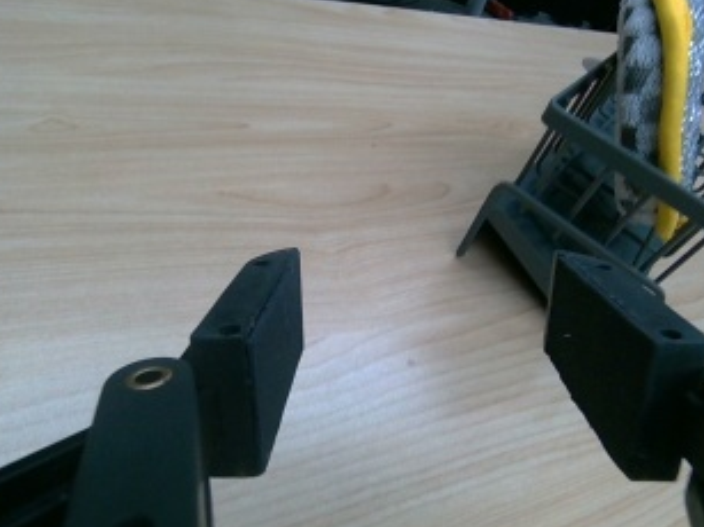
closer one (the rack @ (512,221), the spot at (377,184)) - the rack @ (512,221)
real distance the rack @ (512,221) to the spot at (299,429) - 6 inches
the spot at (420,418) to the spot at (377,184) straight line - 6 inches
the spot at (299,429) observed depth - 8 inches
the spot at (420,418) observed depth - 8 inches
